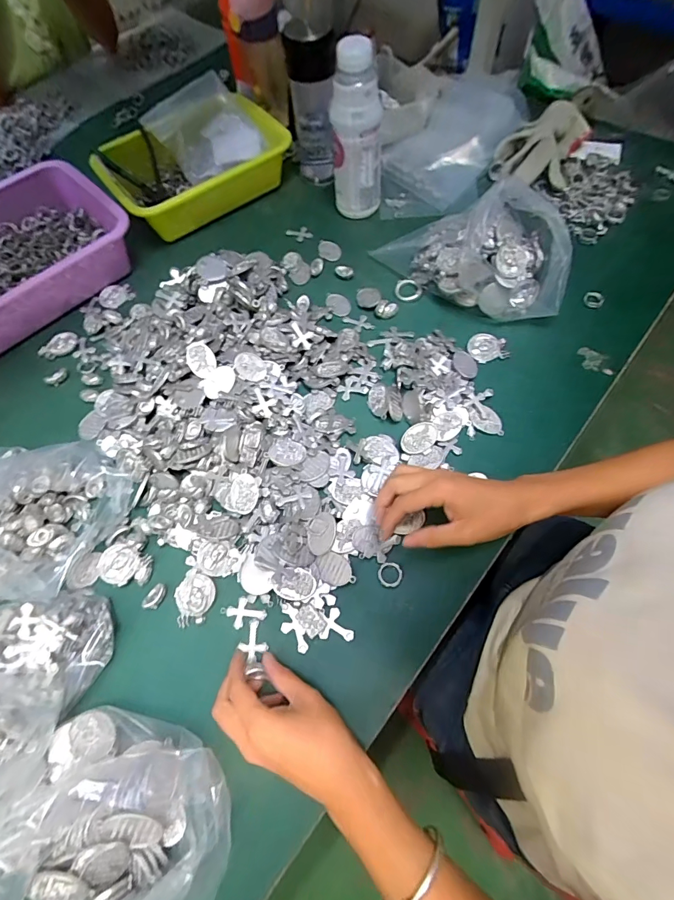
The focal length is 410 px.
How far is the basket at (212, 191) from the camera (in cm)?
63.6
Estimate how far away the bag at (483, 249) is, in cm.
52.8
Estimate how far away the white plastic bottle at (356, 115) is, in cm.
56.1
